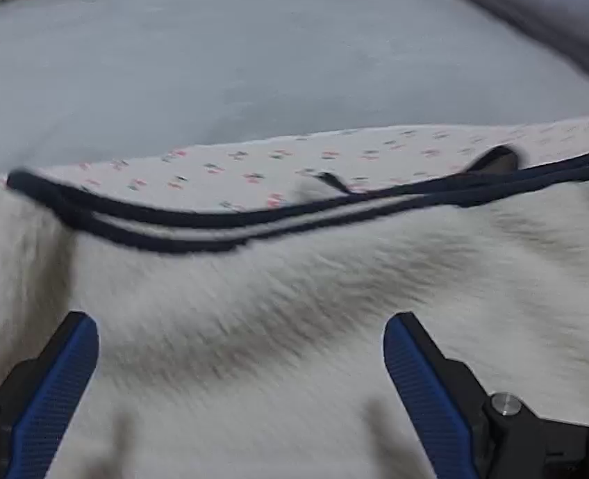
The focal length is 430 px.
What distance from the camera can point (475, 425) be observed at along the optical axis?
0.08 metres

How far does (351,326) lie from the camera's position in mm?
188

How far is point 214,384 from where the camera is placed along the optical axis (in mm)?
170

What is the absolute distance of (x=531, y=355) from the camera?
178 mm

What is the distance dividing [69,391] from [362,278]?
136 millimetres

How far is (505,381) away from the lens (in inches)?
6.69

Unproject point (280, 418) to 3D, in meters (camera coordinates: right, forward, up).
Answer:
(-0.004, 0.161, -0.072)

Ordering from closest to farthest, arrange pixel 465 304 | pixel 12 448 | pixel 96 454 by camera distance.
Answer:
pixel 12 448 < pixel 96 454 < pixel 465 304

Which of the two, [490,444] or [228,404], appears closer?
[490,444]

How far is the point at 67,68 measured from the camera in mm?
426

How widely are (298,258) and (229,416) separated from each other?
2.99 inches

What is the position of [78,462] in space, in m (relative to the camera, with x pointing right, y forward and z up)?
(-0.082, 0.137, -0.091)

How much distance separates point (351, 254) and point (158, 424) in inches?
4.44

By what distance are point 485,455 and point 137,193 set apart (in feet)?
0.79

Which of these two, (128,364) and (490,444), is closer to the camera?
(490,444)

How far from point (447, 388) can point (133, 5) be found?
73.1 cm

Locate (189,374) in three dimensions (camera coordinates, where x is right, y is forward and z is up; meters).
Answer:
(-0.043, 0.171, -0.057)

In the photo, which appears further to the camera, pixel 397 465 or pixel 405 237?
pixel 405 237

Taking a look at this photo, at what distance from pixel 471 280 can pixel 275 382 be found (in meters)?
0.11

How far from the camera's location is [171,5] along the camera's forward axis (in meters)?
0.60

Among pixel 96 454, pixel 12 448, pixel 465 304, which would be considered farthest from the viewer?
pixel 465 304

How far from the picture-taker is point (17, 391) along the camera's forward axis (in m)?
0.08

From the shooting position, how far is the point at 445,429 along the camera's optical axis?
84mm
